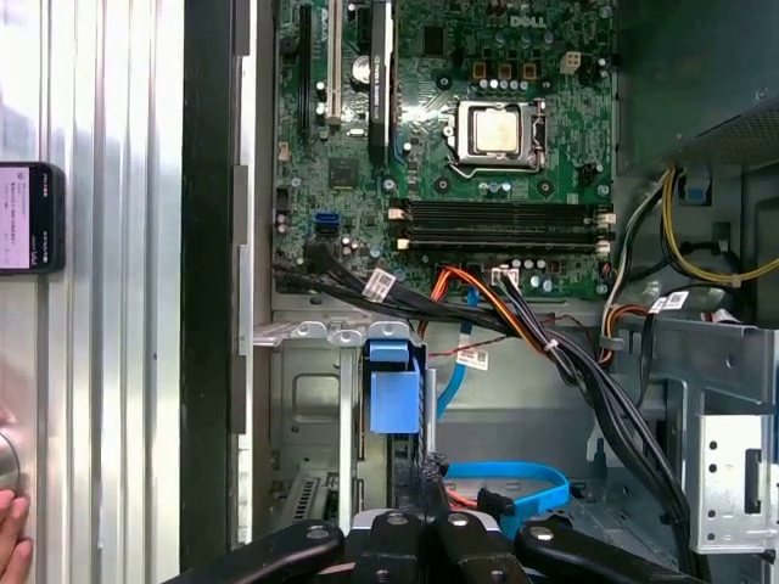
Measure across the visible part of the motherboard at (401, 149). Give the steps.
True size: about 24.1 cm
Opposite edges: (278, 149), (611, 149)
Apparent size = 611 - 278 = 333 px
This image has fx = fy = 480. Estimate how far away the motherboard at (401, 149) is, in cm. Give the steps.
Distance from the camera = focal length * true size / apparent size = 480 * 24.1 / 333 = 34.7 cm
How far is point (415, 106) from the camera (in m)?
0.345
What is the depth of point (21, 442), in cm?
35.6
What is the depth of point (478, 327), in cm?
30.9
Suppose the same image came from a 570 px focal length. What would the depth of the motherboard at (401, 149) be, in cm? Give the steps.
Distance from the camera = focal length * true size / apparent size = 570 * 24.1 / 333 = 41.3 cm
